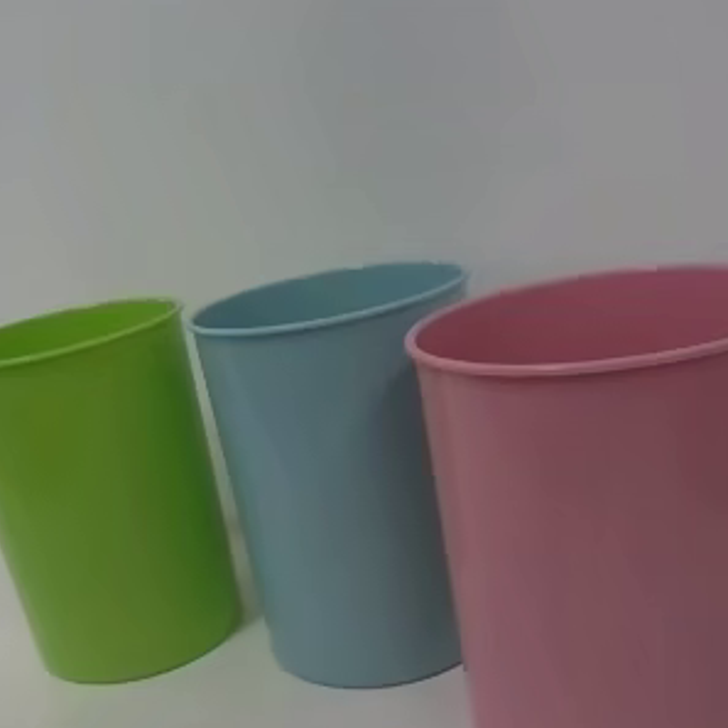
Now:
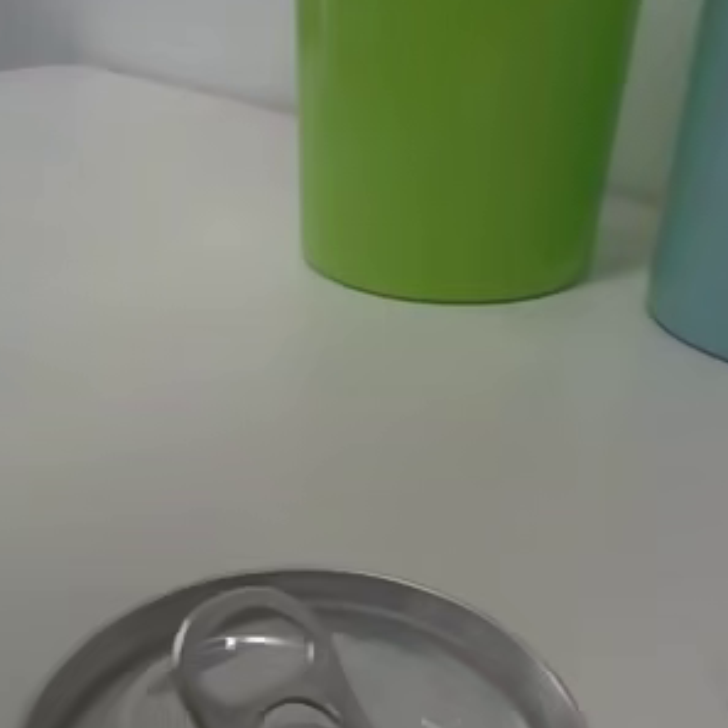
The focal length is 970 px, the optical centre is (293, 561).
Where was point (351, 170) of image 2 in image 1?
[49, 611]
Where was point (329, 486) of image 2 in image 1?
out of view
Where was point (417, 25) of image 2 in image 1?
[59, 527]
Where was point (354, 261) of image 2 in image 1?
[69, 664]
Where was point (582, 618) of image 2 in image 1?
out of view
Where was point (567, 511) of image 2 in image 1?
out of view
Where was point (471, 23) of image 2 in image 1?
[92, 519]
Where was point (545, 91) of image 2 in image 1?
[155, 541]
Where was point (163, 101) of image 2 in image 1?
out of view
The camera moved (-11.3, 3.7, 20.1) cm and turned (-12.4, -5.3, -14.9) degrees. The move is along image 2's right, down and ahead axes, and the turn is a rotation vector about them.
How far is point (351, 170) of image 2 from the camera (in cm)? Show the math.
Match in image 1: (49, 611)
Lens distortion: small
Corrected for the turn = (49, 611) rotated by (12.4, 5.3, 14.9) degrees = (161, 349)
Disparity in x = 161 − 351 = -190 px
Pixels from centre = 161 − 293 = -132 px
Depth = (focal length × move right − pixels from centre × move ahead) / disparity = (970 × (-11.3) − (-132) × 20.1) / (-190) = (-10961 − (-2653.2)) / (-190) = -8307.8 / (-190) = 43.7 cm
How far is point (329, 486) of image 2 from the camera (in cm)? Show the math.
Match in image 1: out of view, so can't triangulate
Depth by eye ≈ 31.5 cm
